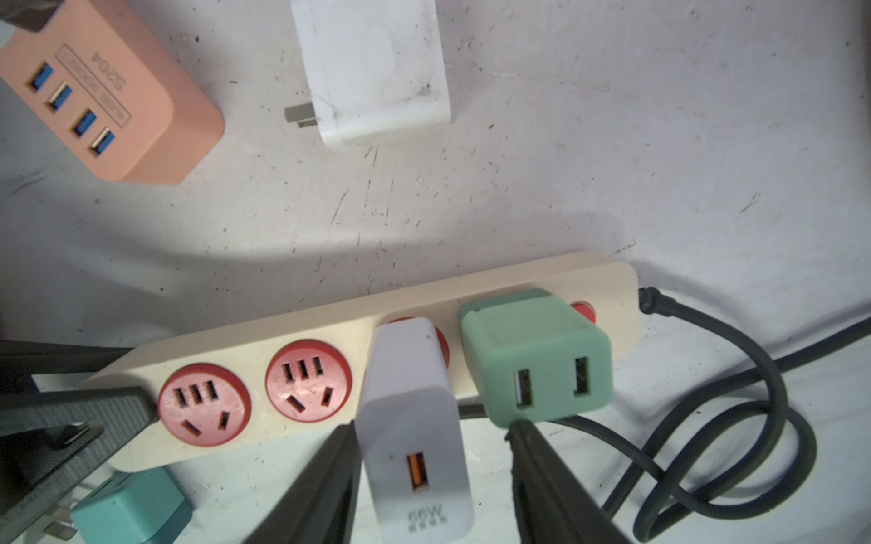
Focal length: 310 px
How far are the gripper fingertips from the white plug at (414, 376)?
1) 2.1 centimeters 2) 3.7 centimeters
1)
